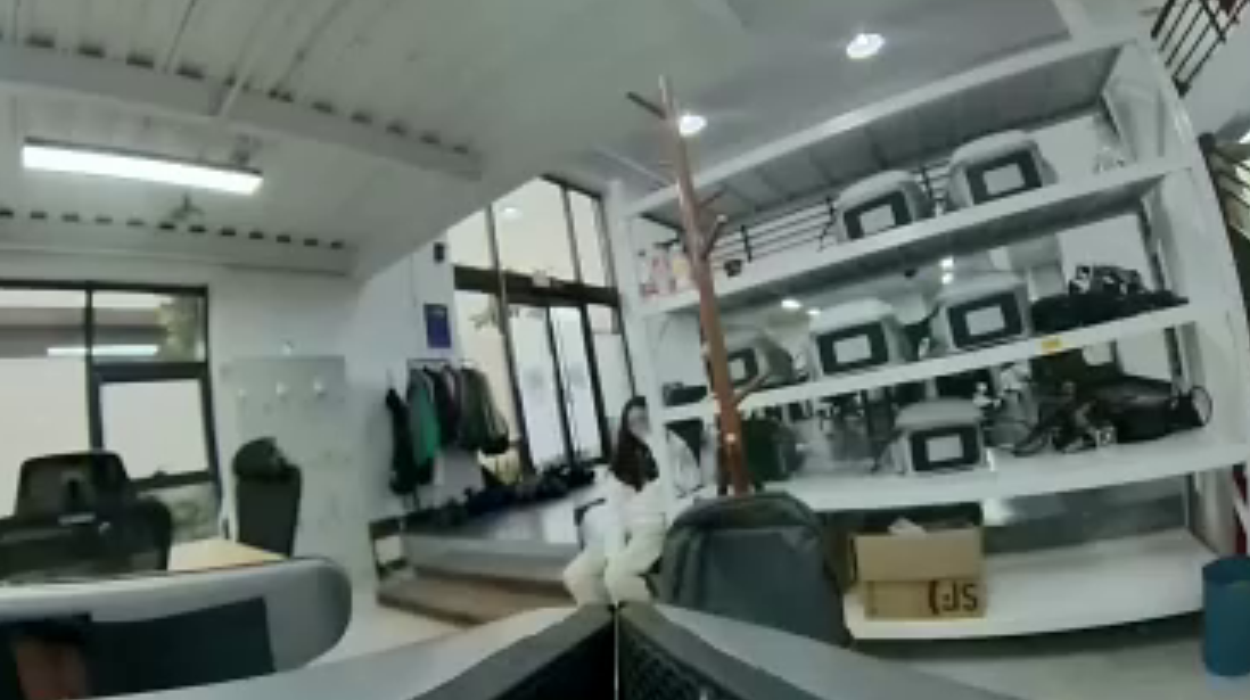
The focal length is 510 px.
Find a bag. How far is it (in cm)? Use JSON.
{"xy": [753, 561], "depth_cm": 78.4}
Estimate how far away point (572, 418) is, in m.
6.84
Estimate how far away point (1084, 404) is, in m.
1.34
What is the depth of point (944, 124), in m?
1.56
